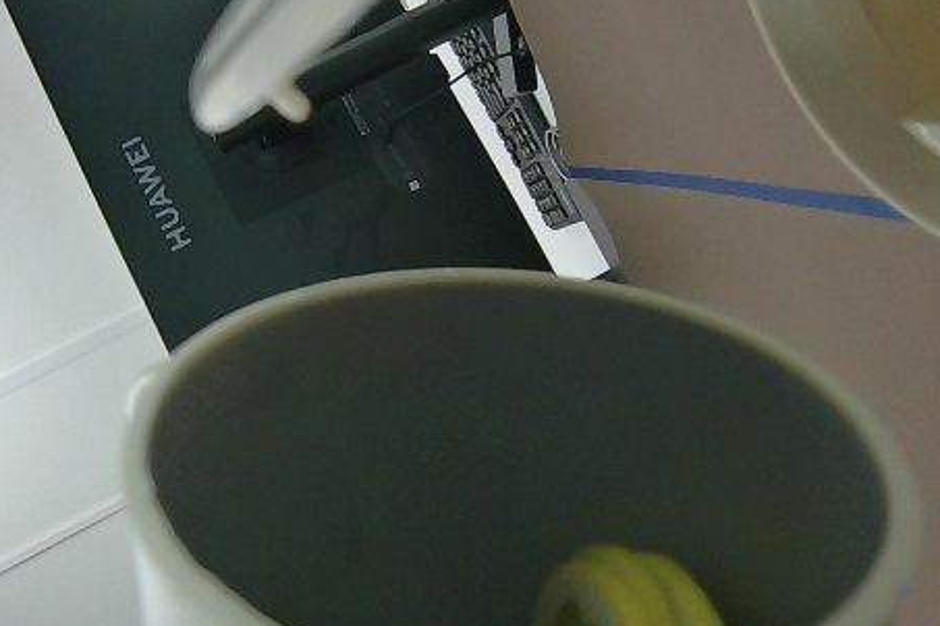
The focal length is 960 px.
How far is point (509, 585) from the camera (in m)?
0.148
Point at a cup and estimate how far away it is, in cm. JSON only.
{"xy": [366, 461], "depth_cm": 14.2}
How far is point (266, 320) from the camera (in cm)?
12.9
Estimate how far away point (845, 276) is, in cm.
45.6
